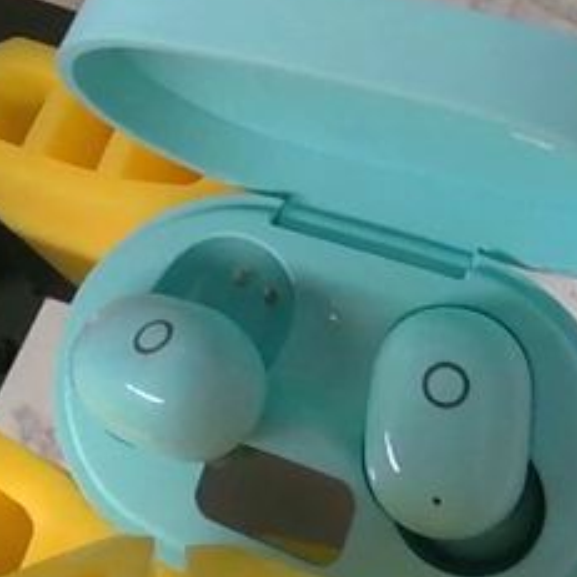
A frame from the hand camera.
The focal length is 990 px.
To grasp the earbud seen at (450, 380), the gripper must open about 1.5 cm.
The teal case has a depth from the camera of 9.8 cm.
Taking its longest dimension, the earbud seen at (450, 380) measures about 2.1 cm.
Looking at the case lid and the earbud seen at (450, 380), the one further back is the earbud.
